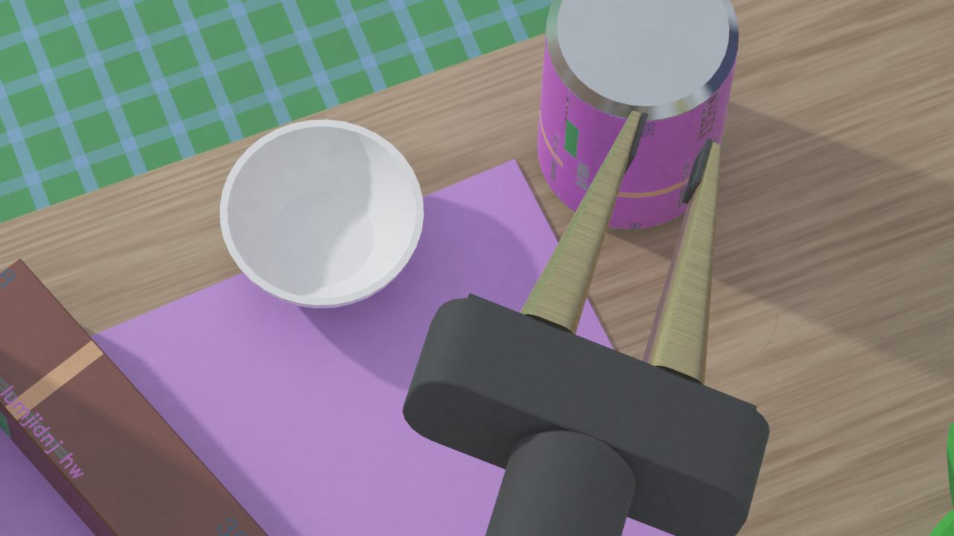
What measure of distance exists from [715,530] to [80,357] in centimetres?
29.3

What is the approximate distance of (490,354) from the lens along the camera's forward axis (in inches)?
54.84

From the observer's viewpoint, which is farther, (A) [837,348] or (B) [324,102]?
(B) [324,102]

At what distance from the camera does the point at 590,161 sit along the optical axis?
1.59 meters

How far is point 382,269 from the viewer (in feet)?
5.31

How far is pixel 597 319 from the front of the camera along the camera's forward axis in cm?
162.3

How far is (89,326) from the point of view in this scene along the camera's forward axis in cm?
162.0

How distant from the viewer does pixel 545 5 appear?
2602mm

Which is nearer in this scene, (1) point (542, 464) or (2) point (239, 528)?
(1) point (542, 464)

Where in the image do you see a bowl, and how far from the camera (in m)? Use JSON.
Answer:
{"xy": [321, 213], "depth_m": 1.635}

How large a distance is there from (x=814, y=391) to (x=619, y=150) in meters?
0.19

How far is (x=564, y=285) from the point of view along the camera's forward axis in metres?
1.43

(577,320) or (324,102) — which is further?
(324,102)

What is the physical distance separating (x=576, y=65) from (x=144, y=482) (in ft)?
0.75

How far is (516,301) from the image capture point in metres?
1.62

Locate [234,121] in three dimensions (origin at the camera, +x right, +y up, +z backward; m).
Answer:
(-0.153, 0.092, -2.565)

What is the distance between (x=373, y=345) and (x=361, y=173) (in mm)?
72

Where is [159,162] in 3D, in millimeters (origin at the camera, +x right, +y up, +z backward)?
(-200, 66, -2553)
